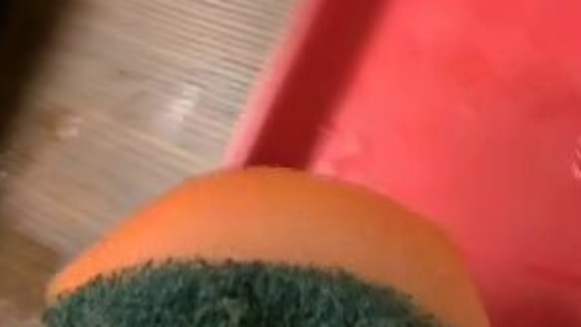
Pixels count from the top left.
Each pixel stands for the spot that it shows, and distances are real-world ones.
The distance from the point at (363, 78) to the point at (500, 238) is 0.049 m.
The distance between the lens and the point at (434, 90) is 0.154 m.
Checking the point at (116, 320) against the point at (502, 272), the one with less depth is the point at (116, 320).
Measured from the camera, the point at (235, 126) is 0.170 m away.
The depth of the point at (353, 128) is 0.158 m.
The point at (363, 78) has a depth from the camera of 0.160 m.
